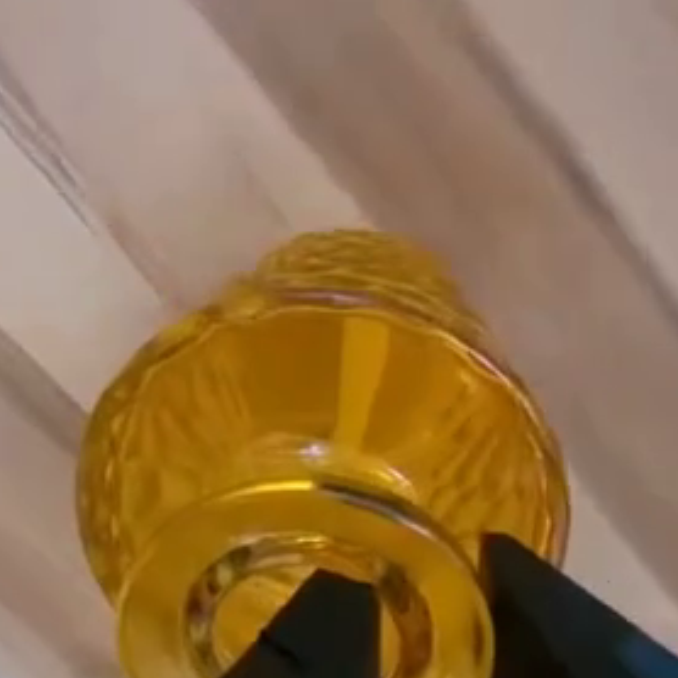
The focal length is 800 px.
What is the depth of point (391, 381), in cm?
10.3
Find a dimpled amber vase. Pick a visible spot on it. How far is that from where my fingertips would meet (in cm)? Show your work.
Where the fingertips would meet: at (426, 572), depth ≈ 10.9 cm
Dimpled amber vase: at (320, 437), depth ≈ 10.1 cm
Ahead = object depth − fingertip depth = 10.1 − 10.9 = -0.8 cm
Right of the fingertips ≈ -1.4 cm
Down from the fingertips ≈ -1.8 cm
Straight-line distance = √(ahead² + right² + down²) = √((-0.8)² + (-1.4)² + (-1.8)²) = 2.4 cm
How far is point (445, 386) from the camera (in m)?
0.105
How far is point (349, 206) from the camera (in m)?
0.175
